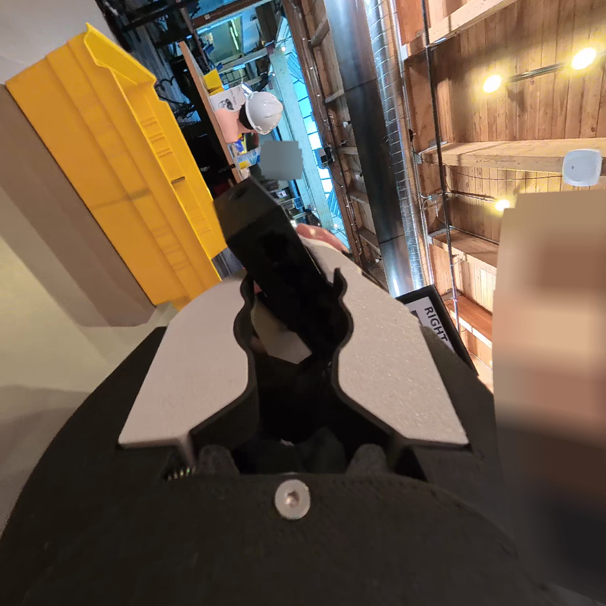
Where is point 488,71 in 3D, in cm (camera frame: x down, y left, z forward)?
(-236.6, -187.8, 298.2)

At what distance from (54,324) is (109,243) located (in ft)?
0.489

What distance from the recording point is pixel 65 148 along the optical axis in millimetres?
297

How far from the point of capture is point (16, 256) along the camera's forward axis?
0.728 feet

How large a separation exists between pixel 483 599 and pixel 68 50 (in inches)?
16.67

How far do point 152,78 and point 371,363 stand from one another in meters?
0.547

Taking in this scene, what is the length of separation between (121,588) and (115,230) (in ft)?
1.251

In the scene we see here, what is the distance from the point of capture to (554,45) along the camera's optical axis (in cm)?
235.2

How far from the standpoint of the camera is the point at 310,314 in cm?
14.0

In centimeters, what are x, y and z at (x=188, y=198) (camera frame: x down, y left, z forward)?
(-18.7, 20.3, 51.1)

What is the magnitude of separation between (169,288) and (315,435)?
0.266 m

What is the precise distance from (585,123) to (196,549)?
358.8 centimetres

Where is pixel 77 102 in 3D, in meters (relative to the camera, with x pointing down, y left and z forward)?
(-0.198, 0.222, 0.278)

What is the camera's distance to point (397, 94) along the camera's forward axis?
3482 mm

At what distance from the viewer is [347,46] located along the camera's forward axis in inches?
143.99

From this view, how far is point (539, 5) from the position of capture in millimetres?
2326

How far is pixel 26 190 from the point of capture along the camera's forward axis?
252 mm

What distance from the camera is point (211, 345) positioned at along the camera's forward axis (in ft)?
0.277
